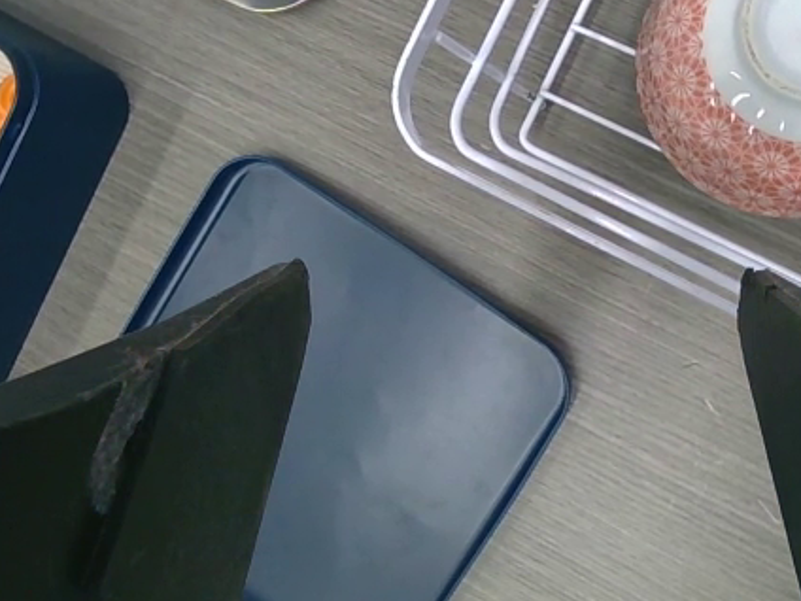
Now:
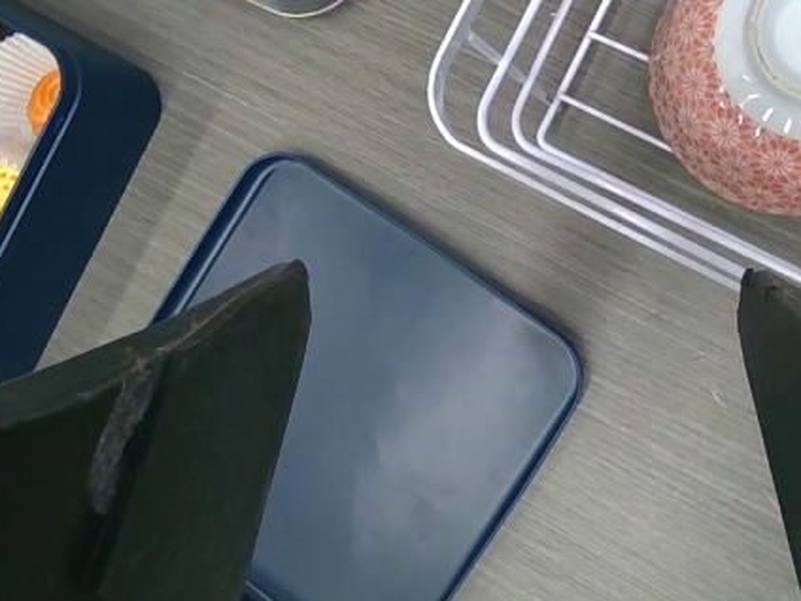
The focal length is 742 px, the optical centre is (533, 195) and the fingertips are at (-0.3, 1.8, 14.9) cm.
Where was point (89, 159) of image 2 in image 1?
[52, 164]
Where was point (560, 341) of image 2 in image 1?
[546, 349]
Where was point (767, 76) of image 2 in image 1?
[759, 74]
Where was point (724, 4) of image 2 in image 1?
out of view
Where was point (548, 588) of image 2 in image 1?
out of view
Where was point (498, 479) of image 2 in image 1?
[485, 491]
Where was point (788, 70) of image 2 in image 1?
[782, 67]
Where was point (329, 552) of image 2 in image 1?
[312, 567]
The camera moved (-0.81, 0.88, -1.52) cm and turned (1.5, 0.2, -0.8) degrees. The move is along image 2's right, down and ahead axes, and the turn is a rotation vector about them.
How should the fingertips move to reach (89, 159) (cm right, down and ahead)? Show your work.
Match in image 1: (52, 164)
Lens distortion: small
Without the rotation = (52, 164) rotated by (-1.5, -0.2, 0.8) degrees = (49, 177)
Shift in x = 49 - 89 = -40 px
Pixels from centre = 49 - 533 = -484 px
Depth = (focal length · move right - pixels from centre · move ahead) / shift = (742 · (-0.81) - (-484) · (-1.52)) / (-40) = (-601.02 - 735.68) / (-40) = -1336.7 / (-40) = 33.4 cm
Right of the camera ≈ -20.2 cm
Down from the camera ≈ -1.6 cm
From the fingertips = (right, down, depth) - fingertips = (-20.2, -1.6, 33.4) - (-0.3, 1.8, 14.9) = (-19.9, -3.4, 18.5) cm
Would the fingertips close on that exact spot? no
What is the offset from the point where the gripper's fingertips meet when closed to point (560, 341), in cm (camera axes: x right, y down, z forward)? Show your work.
Match in image 1: (546, 349)
Lens distortion: small
Without the rotation = (546, 349) rotated by (-1.5, -0.2, 0.8) degrees = (541, 370)
Shift in y = 370 - 341 = 29 px
Pixels from centre = 370 - 195 = 175 px
Depth = (focal length · move down - pixels from centre · move ahead) / shift = (742 · 0.88 - 175 · (-1.52)) / 29 = (652.96 - (-266)) / 29 = 918.96 / 29 = 31.7 cm
Right of the camera = (x - centre x) · depth / focal length = (560 - 533) · 31.7 / 742 = 1.2 cm
Down from the camera = (y - centre y) · depth / focal length = (341 - 195) · 31.7 / 742 = 6.2 cm
From the fingertips = (right, down, depth) - fingertips = (1.2, 6.2, 31.7) - (-0.3, 1.8, 14.9) = (1.5, 4.4, 16.8) cm
Would the fingertips close on that exact spot? no
